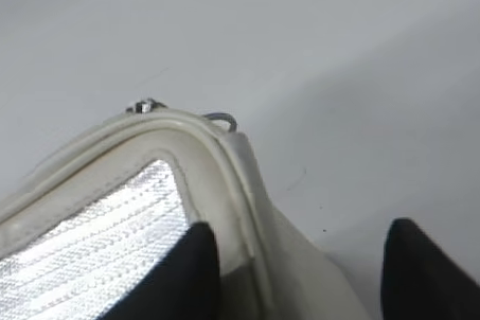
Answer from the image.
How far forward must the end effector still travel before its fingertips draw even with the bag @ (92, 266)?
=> 2.1 centimetres.
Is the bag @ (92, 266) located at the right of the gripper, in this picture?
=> No.
